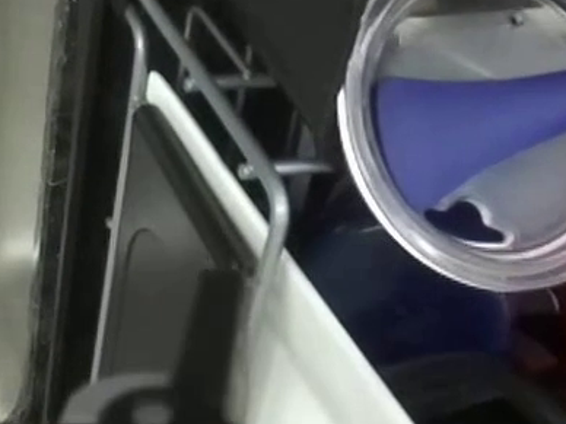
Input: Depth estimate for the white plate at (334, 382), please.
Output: 261 millimeters.
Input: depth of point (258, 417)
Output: 317 millimeters.
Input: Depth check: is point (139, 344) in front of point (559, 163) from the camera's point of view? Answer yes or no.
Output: No.
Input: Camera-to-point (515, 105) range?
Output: 266 millimeters.
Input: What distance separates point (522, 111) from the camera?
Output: 267 millimeters.
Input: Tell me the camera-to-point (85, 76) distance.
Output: 357 millimeters.
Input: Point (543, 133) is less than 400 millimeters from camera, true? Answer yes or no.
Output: Yes.
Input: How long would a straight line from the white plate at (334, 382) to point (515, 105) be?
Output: 82 millimeters.
